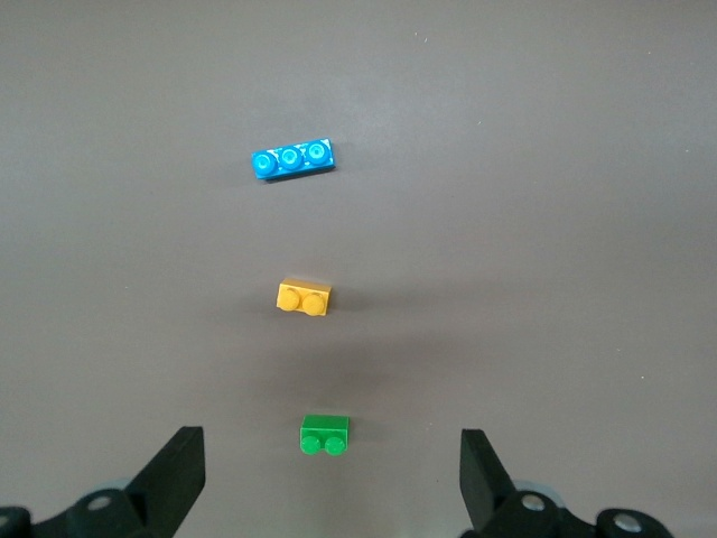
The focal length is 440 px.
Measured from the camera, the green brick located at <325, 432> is 58 cm away.
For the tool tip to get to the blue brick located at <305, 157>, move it 6 cm left, 17 cm up and 36 cm forward.
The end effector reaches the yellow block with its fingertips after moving 7 cm left, 0 cm up and 38 cm forward.
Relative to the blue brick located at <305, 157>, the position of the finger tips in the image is lower.
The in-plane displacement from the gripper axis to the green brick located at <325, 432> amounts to 4 cm left and 19 cm down.
